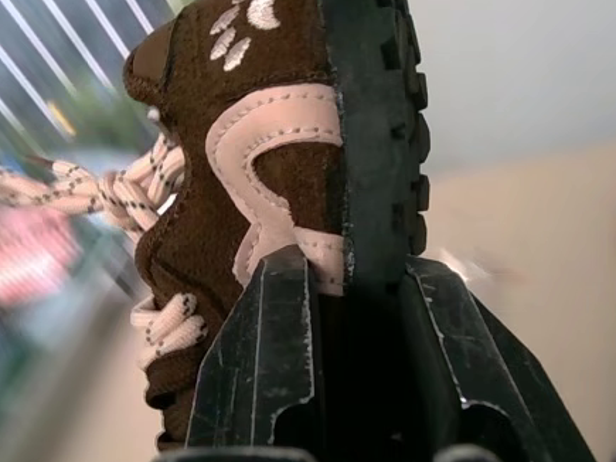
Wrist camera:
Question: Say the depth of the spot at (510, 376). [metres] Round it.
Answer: 0.06 metres

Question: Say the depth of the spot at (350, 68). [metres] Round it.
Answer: 0.09 metres

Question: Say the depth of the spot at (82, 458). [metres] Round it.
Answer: 0.54 metres

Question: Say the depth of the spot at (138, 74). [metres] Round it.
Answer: 0.12 metres

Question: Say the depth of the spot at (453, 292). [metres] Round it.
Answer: 0.08 metres

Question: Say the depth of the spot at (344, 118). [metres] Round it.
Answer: 0.09 metres

